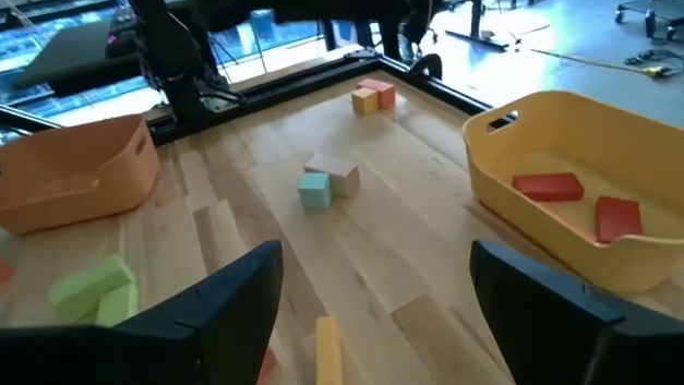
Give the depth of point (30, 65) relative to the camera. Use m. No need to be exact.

0.88

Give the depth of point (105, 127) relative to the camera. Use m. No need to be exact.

0.51

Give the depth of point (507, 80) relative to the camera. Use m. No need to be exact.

2.45

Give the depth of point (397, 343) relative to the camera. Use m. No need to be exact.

0.27

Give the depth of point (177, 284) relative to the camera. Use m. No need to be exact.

0.35

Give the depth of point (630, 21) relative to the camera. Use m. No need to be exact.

2.87

